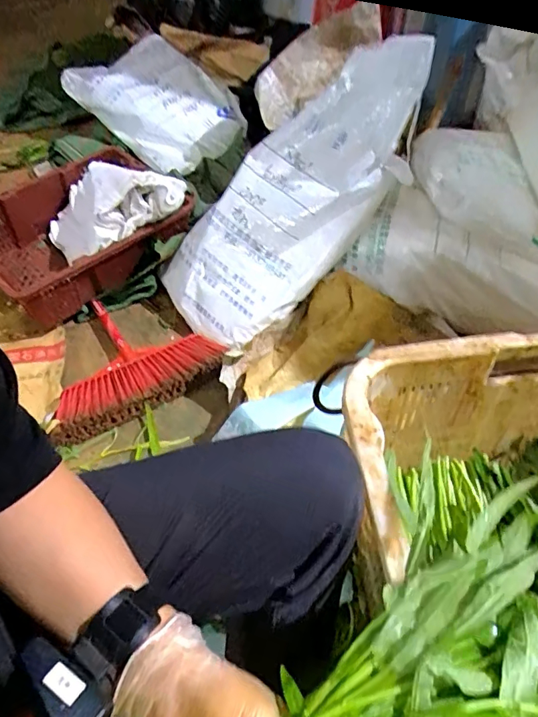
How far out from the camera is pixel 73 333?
105.1 cm

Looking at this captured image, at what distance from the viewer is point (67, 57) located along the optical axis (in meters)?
2.061

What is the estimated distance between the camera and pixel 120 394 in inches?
34.39

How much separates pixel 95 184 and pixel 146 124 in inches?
22.75

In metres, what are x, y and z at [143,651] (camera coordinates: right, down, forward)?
(-0.080, 0.187, 0.295)

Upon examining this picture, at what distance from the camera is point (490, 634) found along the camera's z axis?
0.343m

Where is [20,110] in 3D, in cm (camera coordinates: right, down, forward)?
(-97.6, -97.4, 181.8)

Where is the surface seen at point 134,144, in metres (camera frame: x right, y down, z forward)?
(-0.430, -0.681, 1.475)

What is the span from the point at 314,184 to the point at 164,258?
1.306 ft

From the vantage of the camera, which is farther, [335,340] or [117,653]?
[335,340]

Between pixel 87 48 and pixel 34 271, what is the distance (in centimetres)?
147.2

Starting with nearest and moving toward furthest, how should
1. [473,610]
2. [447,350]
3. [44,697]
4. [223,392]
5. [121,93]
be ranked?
[44,697] → [473,610] → [447,350] → [223,392] → [121,93]

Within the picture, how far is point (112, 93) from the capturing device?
58.63 inches

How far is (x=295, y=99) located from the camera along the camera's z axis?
120.5 centimetres

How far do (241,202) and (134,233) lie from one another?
9.66 inches

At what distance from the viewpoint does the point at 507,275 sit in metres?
0.916

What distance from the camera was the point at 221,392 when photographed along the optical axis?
0.893m

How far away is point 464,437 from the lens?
2.092ft

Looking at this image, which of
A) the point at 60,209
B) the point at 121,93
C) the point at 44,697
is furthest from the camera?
the point at 121,93

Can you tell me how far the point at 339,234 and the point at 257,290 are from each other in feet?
0.647

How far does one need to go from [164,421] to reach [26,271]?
55.1 centimetres

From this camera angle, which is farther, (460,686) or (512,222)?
(512,222)

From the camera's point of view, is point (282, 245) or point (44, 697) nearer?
point (44, 697)
